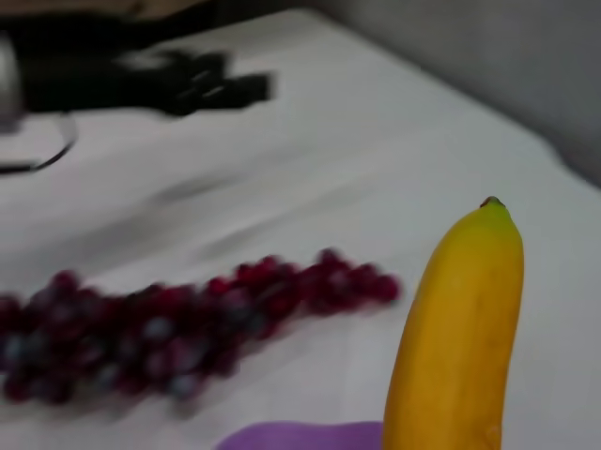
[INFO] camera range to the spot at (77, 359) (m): 0.290
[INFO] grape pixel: (178, 328)
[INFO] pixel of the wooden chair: not in this picture
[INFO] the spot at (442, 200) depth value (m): 0.507
